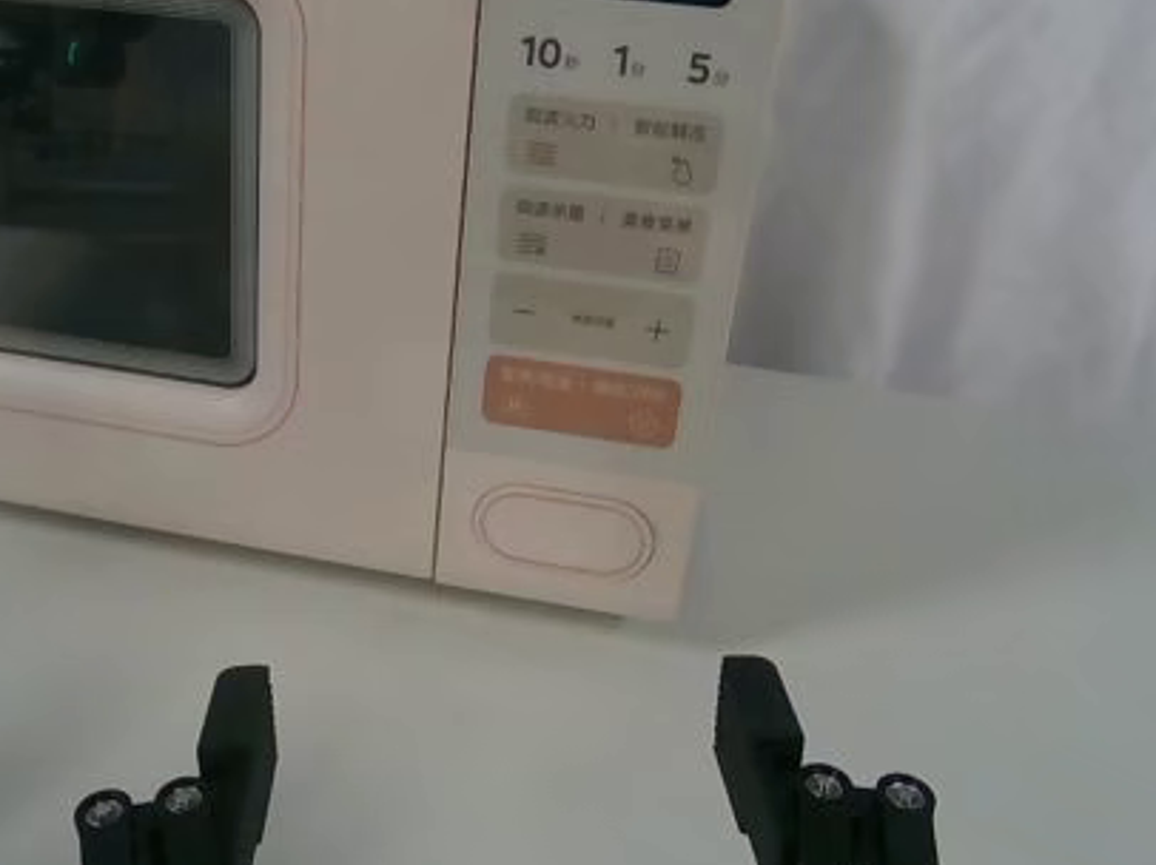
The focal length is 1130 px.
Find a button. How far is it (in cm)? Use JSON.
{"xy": [570, 533], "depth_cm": 35.6}
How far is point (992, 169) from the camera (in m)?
0.61
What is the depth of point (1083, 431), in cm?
55.0
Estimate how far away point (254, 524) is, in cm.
38.1
